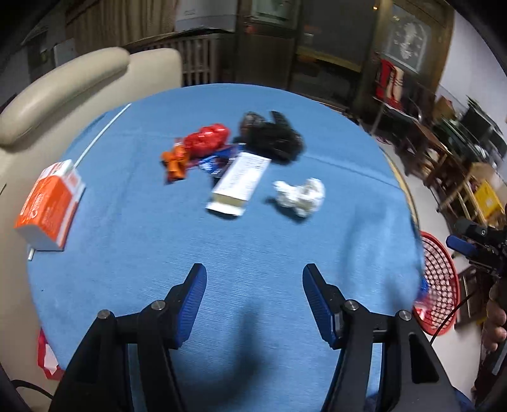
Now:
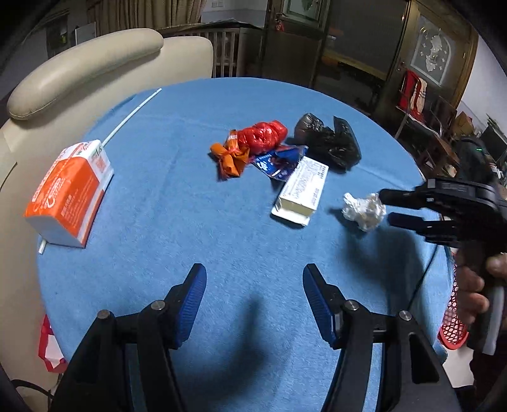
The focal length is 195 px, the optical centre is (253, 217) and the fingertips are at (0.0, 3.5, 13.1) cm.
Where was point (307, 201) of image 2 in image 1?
[238, 193]
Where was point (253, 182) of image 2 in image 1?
[195, 182]
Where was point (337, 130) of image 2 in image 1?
[276, 123]
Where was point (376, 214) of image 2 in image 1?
[311, 198]
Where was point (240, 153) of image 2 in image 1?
[182, 157]
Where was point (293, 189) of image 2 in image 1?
[227, 184]
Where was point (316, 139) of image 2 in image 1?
[257, 135]
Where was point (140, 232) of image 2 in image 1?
[103, 234]
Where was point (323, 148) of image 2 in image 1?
[264, 143]
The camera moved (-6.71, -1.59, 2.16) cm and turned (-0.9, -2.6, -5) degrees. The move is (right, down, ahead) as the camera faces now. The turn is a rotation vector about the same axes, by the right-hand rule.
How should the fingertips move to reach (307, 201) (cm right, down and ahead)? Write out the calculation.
Match in image 1: (238, 193)
Lens distortion: small
Corrected for the turn = (238, 193) rotated by (0.9, 2.6, 5) degrees = (249, 189)
Parallax in x = 249 - 307 = -58 px
Pixels from centre = 249 - 253 = -4 px
Depth = (focal length * move right - pixels from centre * move ahead) / parallax = (195 * (-6.71) - (-4) * 2.16) / (-58) = (-1308.45 - (-8.64)) / (-58) = -1299.81 / (-58) = 22.4 cm
Right of the camera ~ 6.4 cm
Down from the camera ~ -1.9 cm
Offset = (right, down, depth) - fingertips = (6.4, -1.9, 22.4) - (0.0, 3.5, 13.1) = (6.4, -5.4, 9.3) cm
If I closed now, would that point be between the fingertips? no
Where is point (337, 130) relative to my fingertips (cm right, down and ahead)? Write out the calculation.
Match in image 1: (276, 123)
Lens distortion: too large to triangulate
Depth by eye ~ 25.3 cm
Right of the camera ~ 12.8 cm
Down from the camera ~ -13.2 cm
Offset = (right, down, depth) - fingertips = (12.8, -13.2, 25.3) - (0.0, 3.5, 13.1) = (12.8, -16.7, 12.2) cm
If I closed now, would that point be between the fingertips? no
